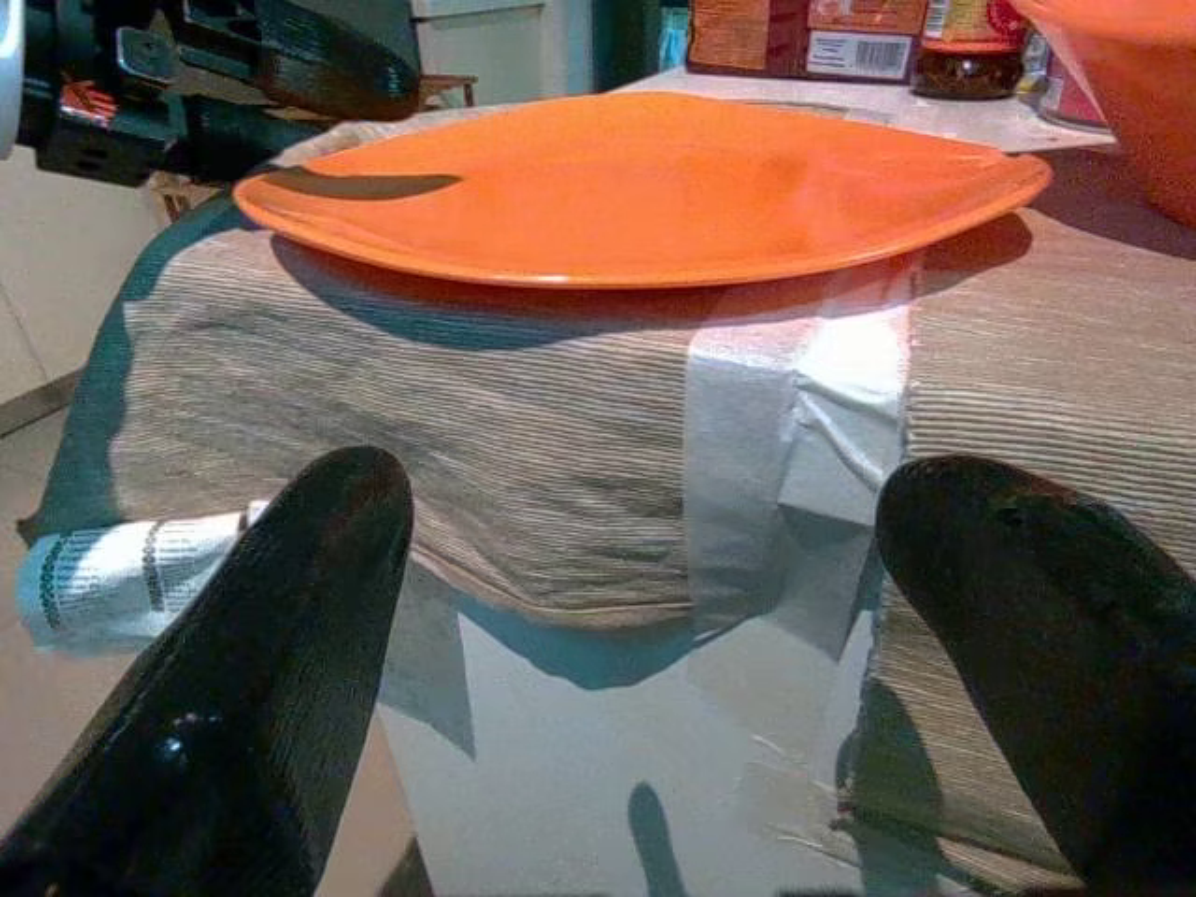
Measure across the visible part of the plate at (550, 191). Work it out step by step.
Actual size ≈ 21.2 cm
Opposite edges: (234, 191), (1039, 191)
Size in pixels = 1039 - 234 = 805 px
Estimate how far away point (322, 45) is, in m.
0.214
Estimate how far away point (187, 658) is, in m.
0.060
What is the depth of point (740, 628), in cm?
22.7
